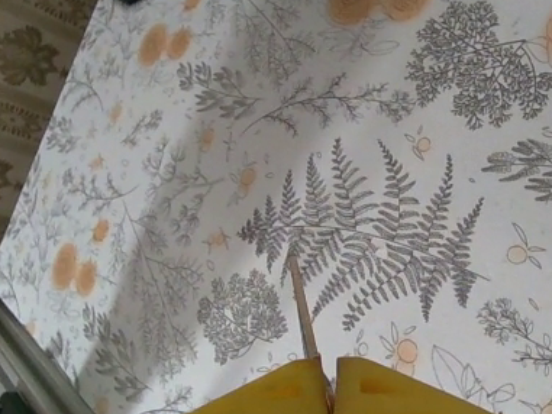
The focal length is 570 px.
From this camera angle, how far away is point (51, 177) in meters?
0.559

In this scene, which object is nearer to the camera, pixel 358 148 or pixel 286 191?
pixel 358 148

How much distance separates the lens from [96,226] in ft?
1.569

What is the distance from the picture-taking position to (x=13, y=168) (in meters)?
0.668

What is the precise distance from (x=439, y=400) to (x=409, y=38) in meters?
0.258

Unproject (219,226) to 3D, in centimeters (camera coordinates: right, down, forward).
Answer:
(-3.6, 1.2, 37.1)

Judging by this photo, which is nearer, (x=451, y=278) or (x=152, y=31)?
(x=451, y=278)

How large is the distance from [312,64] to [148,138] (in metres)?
0.168

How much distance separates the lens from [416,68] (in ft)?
0.955

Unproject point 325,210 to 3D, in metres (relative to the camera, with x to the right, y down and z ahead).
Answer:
(0.027, 0.002, 0.312)

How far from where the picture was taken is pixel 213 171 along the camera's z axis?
15.30 inches

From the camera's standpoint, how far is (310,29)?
35.5cm

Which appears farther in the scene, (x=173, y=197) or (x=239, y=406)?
(x=173, y=197)

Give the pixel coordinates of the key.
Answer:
(300, 313)

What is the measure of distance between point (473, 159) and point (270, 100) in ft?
0.500

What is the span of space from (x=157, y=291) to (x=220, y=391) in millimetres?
95

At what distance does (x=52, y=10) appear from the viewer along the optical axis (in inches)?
25.41

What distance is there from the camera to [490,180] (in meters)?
0.249
